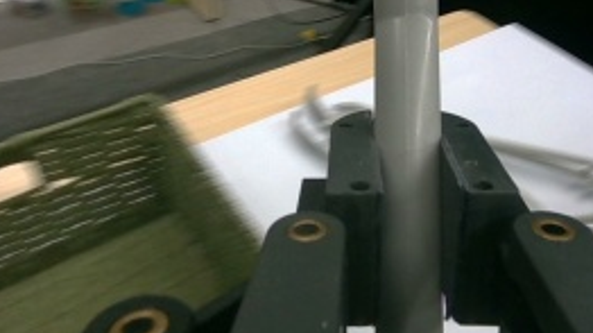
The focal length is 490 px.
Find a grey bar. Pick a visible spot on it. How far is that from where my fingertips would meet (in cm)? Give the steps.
Where the fingertips would meet: pixel (404, 146), depth ≈ 11.2 cm
Grey bar: pixel (406, 127), depth ≈ 9.2 cm
Forward = object depth - fingertip depth = 9.2 - 11.2 = -2.0 cm
Right of the fingertips ≈ -0.2 cm
Down from the fingertips ≈ -0.5 cm
Distance = sqrt(forward^2 + right^2 + down^2) = sqrt((-2.0)^2 + (-0.2)^2 + (-0.5)^2) = 2.1 cm
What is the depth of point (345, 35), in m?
1.71
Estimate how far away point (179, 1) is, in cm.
196.7
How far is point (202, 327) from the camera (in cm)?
6.3
